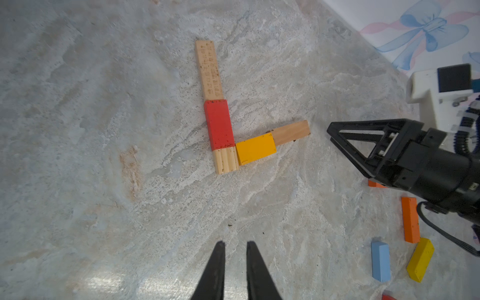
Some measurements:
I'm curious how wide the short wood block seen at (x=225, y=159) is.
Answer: Approximately 1.2in.
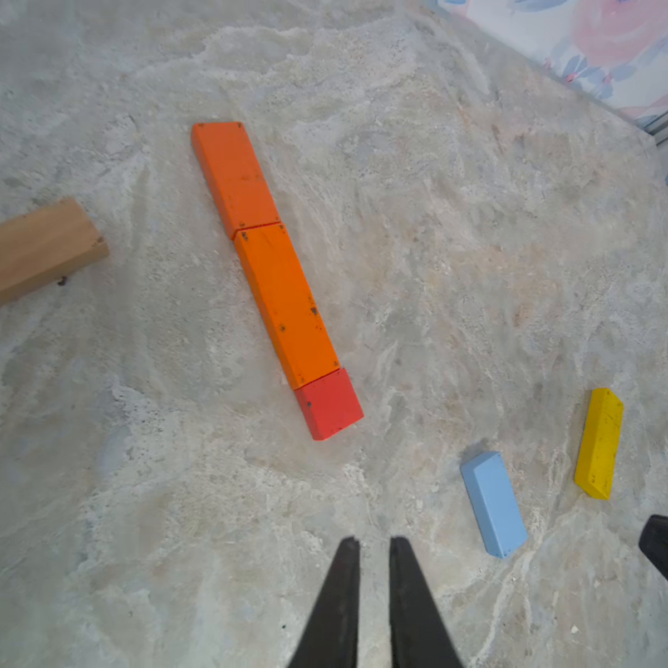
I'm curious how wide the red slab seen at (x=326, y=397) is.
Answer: Approximately 1.2in.
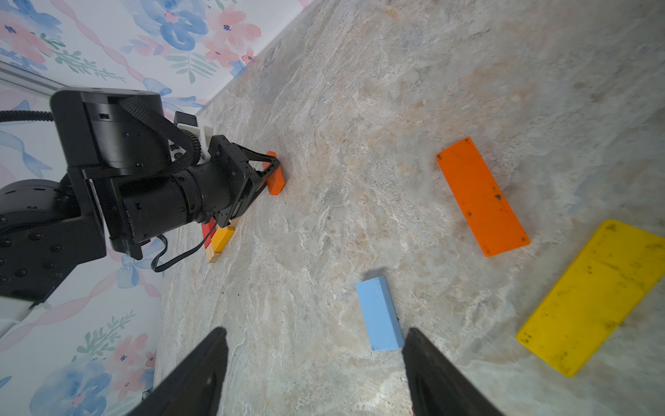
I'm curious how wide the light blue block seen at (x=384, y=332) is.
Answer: Approximately 1.2in.
